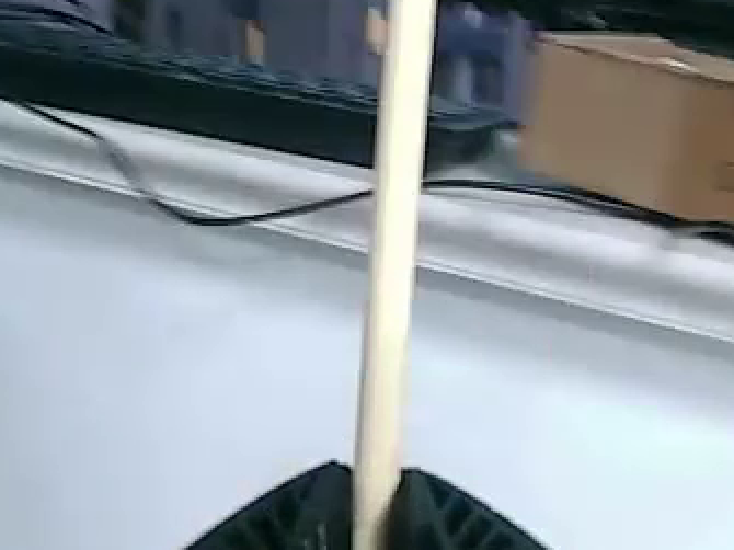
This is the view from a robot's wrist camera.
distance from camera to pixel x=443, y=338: 404 mm
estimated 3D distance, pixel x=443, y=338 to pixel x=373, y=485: 276 mm
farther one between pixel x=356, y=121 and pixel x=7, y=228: pixel x=7, y=228
